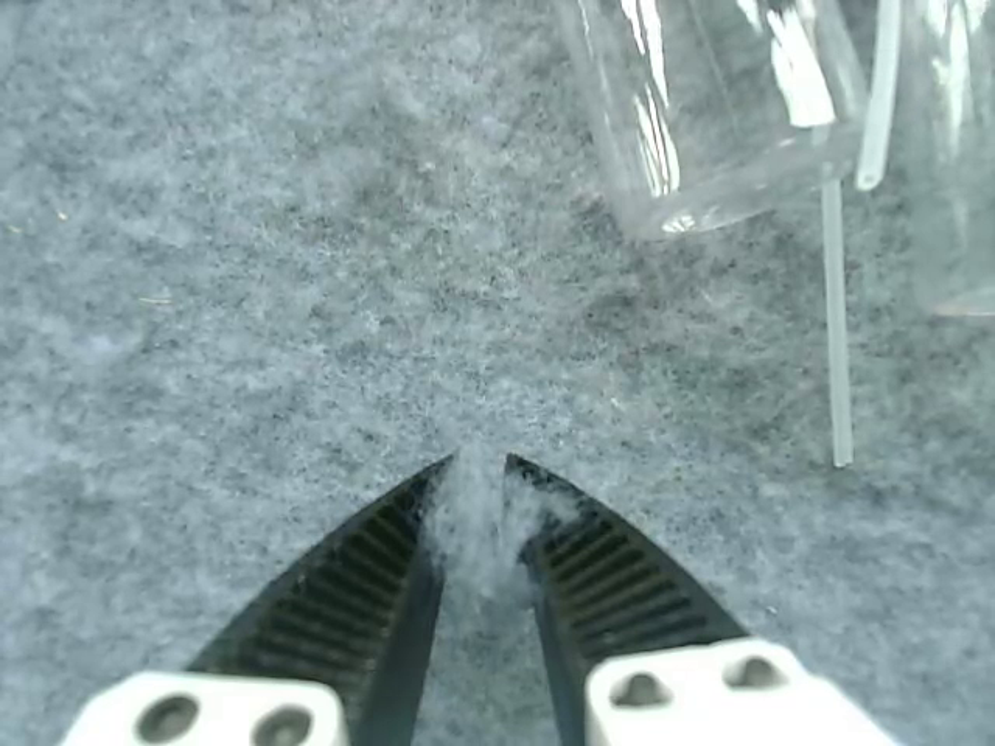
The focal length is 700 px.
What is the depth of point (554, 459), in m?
0.136
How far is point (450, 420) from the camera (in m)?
0.137
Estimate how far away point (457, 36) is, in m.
0.143
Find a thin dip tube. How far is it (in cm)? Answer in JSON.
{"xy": [837, 311], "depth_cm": 13.5}
